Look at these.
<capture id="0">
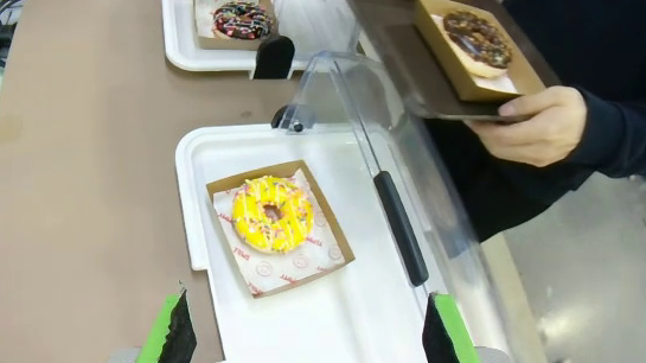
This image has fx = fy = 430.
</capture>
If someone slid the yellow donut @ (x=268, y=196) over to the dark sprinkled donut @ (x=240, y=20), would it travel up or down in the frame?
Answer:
up
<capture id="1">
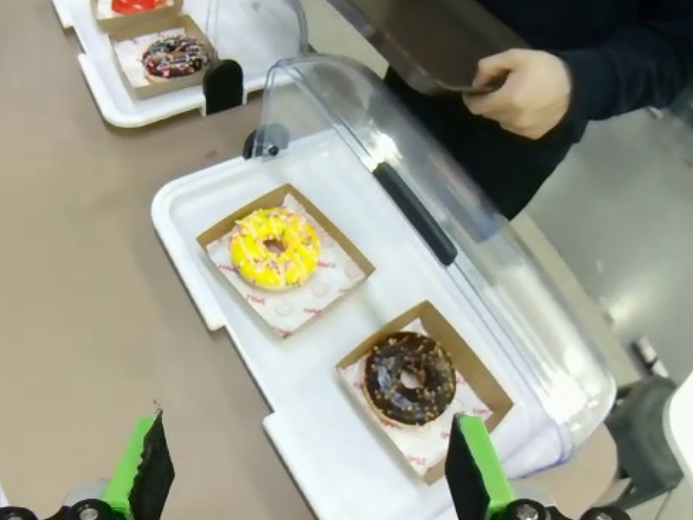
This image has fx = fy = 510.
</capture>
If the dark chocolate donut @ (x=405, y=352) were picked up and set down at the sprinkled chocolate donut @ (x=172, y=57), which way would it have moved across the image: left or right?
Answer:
left
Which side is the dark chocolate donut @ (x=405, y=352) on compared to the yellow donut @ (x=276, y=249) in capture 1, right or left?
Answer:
right
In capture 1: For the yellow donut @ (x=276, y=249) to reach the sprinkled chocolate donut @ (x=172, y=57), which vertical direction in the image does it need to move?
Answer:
up
